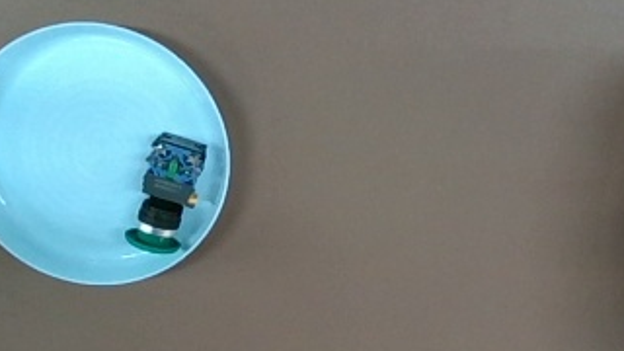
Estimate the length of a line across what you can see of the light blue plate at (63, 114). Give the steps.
True size ≈ 18.2 cm
Edge pixels: (92, 24), (92, 283)
Size in the image = 283 - 24 = 259 px
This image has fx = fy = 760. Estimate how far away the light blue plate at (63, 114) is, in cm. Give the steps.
Depth = focal length * true size / size in the image = 760 * 18.2 / 259 = 53.4 cm
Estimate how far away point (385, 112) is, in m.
0.53
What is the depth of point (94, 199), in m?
0.54
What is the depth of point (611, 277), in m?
0.57
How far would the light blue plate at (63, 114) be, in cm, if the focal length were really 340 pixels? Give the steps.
Depth = focal length * true size / size in the image = 340 * 18.2 / 259 = 23.9 cm
